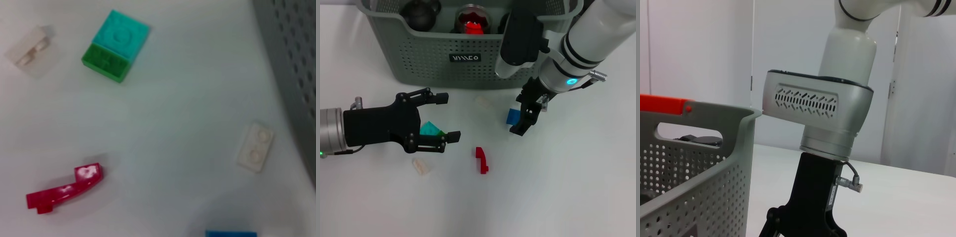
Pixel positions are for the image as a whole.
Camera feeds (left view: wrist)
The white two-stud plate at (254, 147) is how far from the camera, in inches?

About 8.4 inches from the camera.

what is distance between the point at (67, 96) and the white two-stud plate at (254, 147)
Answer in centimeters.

It's about 14.2 centimeters.

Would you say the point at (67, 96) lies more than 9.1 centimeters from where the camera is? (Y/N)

Y

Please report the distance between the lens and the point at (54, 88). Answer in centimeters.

It's about 22.6 centimeters away.

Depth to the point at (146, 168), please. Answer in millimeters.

The depth is 212 millimeters.

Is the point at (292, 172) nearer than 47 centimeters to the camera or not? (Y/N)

Y

